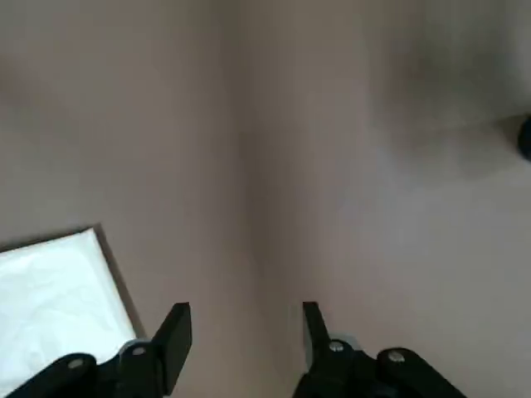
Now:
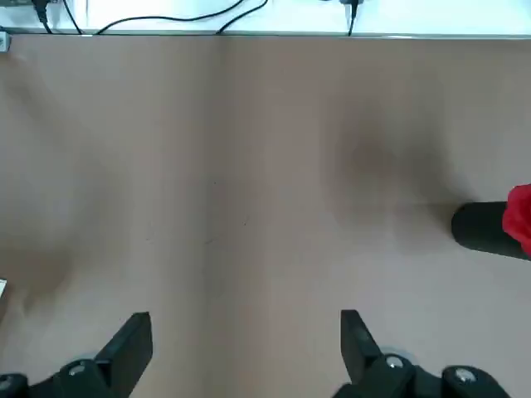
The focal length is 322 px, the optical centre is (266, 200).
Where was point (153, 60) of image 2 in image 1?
out of view
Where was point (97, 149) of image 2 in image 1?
[92, 120]
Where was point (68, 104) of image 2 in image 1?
[35, 65]
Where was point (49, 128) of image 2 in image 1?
[22, 104]
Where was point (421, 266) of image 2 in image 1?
[486, 192]
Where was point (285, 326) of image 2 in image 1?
[348, 278]
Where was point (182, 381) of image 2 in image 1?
[250, 348]
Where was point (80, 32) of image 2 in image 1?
out of view
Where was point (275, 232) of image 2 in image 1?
[325, 183]
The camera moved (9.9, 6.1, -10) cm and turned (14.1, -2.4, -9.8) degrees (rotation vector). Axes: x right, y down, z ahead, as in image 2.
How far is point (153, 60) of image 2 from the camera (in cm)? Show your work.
Match in image 1: out of view, so can't triangulate
Depth by eye ≈ 65.8 cm
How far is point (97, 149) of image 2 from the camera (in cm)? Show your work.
Match in image 1: (92, 120)
Lens distortion: small
Corrected for the turn = (92, 120) rotated by (-14.1, 2.4, 9.8) degrees = (124, 176)
Parallax in x = 124 − 97 = 27 px
Pixels from centre = 124 − 266 = -142 px
Depth = (focal length × move right − pixels from centre × move ahead) ÷ parallax = (322 × 9.9 − (-142) × (-10)) ÷ 27 = (3187.8 − 1420) ÷ 27 = 1767.8 ÷ 27 = 65.5 cm
